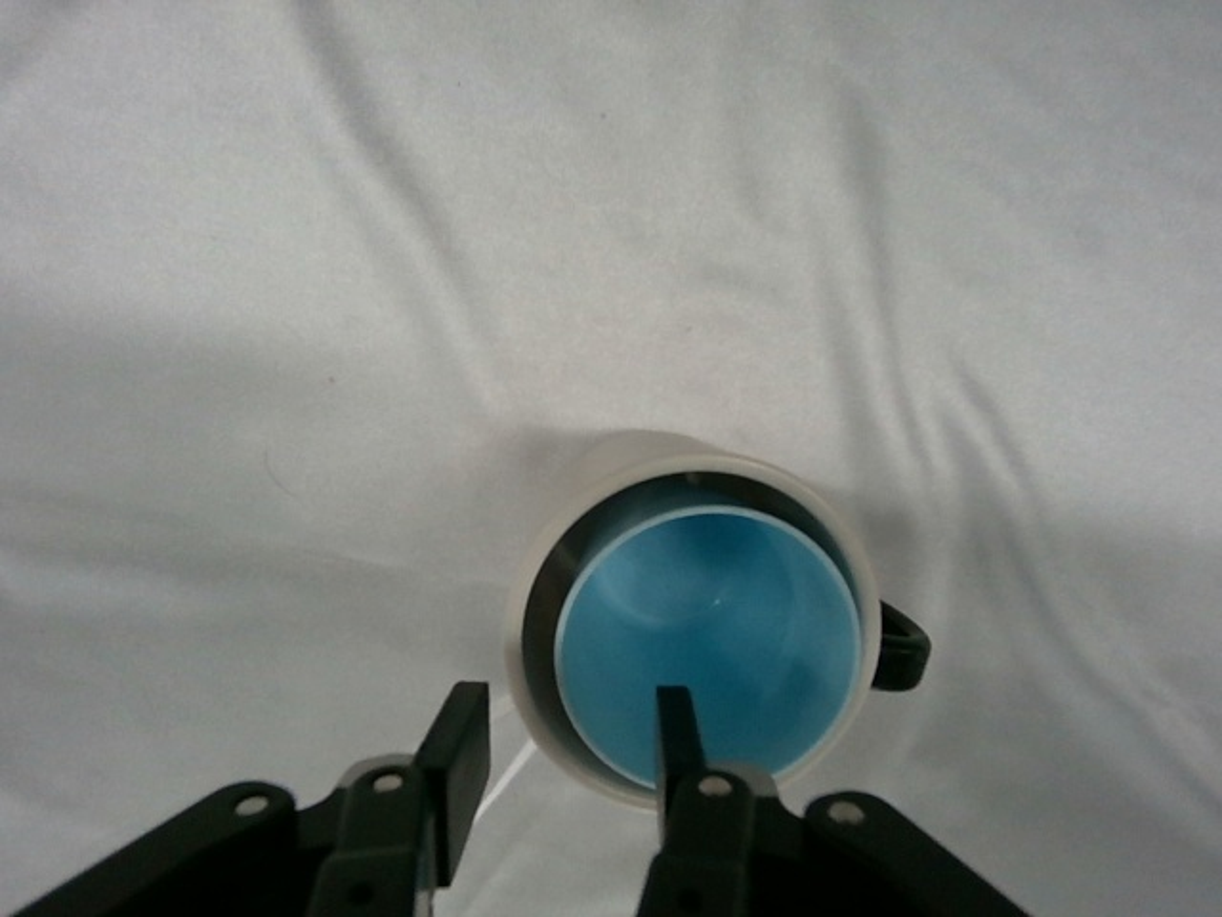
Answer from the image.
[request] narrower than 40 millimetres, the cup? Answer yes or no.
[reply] No
